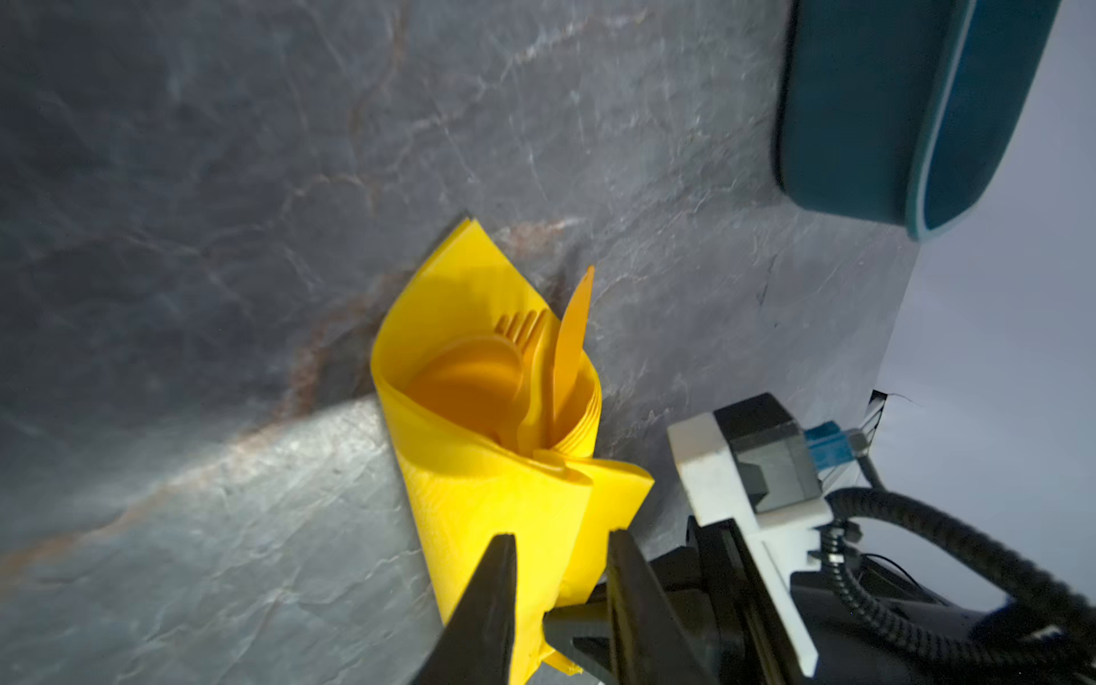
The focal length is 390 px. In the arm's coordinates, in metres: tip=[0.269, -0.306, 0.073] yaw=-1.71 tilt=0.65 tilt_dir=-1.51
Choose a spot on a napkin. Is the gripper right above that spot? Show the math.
Napkin: pixel (492, 510)
Going straight down, the gripper lands at: (496, 493)
Gap right in the image ≈ 0.000 m
Gap up in the image ≈ -0.007 m
Image right, in the arm's axes = (cos(yaw), sin(yaw)) = (cos(-1.71), sin(-1.71)) = (-0.139, -0.990)
Image up, in the arm's axes = (-sin(yaw), cos(yaw)) = (0.990, -0.139)
Move = gap right × image right + gap up × image up = 0.000 × (-0.139, -0.990) + (-0.007) × (0.990, -0.139) = (-0.007, 0.001) m
New position = tip + move = (0.269, -0.306) + (-0.007, 0.001) = (0.262, -0.305) m
Distance to move = √((-0.007)² + 0.001²) = 0.007 m
Lined up (within 0.02 m)? 0.007 < 0.02, so yes
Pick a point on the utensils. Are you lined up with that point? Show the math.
Utensils: pixel (534, 367)
Going straight down, the gripper lands at: (496, 493)
Gap right in the image ≈ 0.030 m
Gap up in the image ≈ 0.022 m
Image right, in the arm's axes = (cos(yaw), sin(yaw)) = (cos(-1.71), sin(-1.71)) = (-0.139, -0.990)
Image up, in the arm's axes = (-sin(yaw), cos(yaw)) = (0.990, -0.139)
Move = gap right × image right + gap up × image up = 0.030 × (-0.139, -0.990) + 0.022 × (0.990, -0.139) = (0.018, -0.033) m
New position = tip + move = (0.269, -0.306) + (0.018, -0.033) = (0.287, -0.339) m
Distance to move = √(0.018² + (-0.033)²) = 0.038 m
Lined up (within 0.02 m)? 0.038 ≥ 0.02, so no
